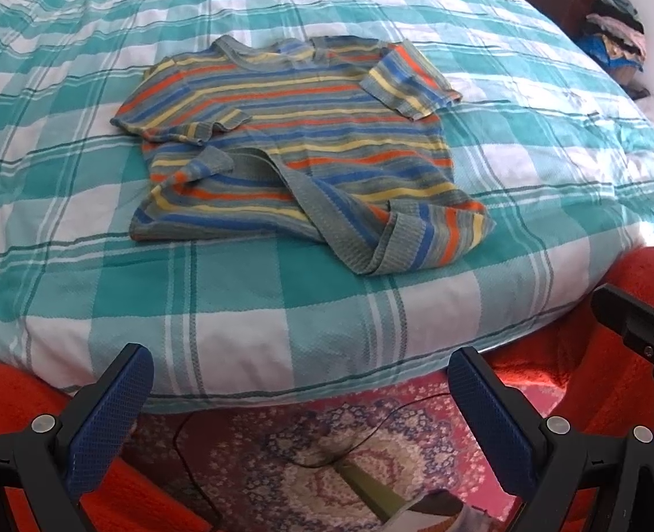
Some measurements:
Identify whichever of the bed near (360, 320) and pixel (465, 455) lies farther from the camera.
pixel (465, 455)
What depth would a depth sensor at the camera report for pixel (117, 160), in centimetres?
approximately 35.7 cm
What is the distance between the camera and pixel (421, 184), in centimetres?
approximately 34.9 cm
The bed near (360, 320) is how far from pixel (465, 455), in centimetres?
approximately 59.6 cm
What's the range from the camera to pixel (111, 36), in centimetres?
approximately 48.6 cm
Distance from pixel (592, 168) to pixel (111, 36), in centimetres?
approximately 88.0 cm
